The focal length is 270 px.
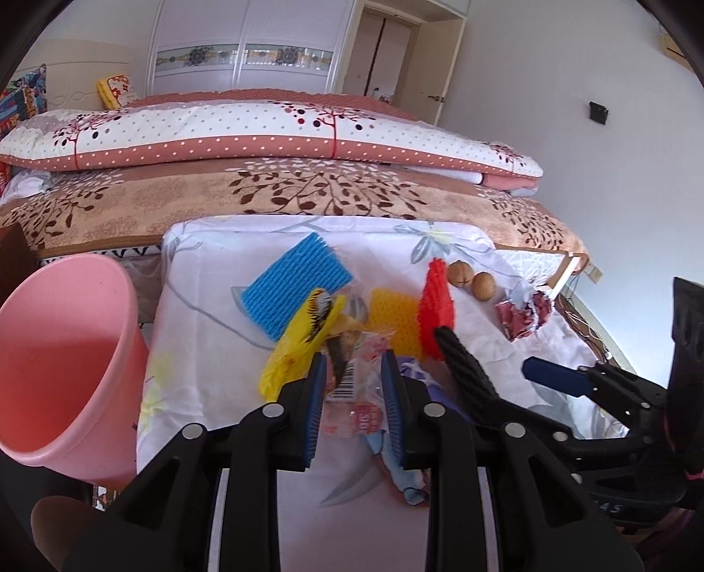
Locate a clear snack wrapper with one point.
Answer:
[357,387]

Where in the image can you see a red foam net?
(436, 313)

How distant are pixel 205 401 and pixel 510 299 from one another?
1.106 ft

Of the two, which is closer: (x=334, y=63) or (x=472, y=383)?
(x=472, y=383)

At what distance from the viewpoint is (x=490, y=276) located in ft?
1.037

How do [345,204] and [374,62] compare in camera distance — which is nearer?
[345,204]

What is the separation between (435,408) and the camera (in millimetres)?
79

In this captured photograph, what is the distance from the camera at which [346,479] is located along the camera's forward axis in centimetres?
14.1

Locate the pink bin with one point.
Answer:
[62,365]

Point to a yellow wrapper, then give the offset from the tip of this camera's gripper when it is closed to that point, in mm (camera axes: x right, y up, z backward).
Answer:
[299,348], offset (-35, -3, -42)

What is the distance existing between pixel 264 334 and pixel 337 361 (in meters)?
0.079

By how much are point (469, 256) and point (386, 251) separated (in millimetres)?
149

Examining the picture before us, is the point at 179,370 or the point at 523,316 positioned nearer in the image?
the point at 179,370

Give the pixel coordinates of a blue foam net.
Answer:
(297, 282)

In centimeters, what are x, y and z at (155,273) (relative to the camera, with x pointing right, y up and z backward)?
(-30.3, 2.5, -33.4)

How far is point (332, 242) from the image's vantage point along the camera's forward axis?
0.336 meters

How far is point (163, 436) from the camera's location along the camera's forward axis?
12.3 cm

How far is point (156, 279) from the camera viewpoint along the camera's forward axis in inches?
13.38

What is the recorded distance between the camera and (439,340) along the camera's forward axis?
18.6 centimetres

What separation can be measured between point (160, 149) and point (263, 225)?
347 mm

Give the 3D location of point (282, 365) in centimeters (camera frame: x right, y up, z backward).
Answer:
(-4.5, -4.8, -16.3)

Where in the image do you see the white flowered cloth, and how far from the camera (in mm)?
[207,335], 199 mm

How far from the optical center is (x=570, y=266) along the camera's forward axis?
788 millimetres
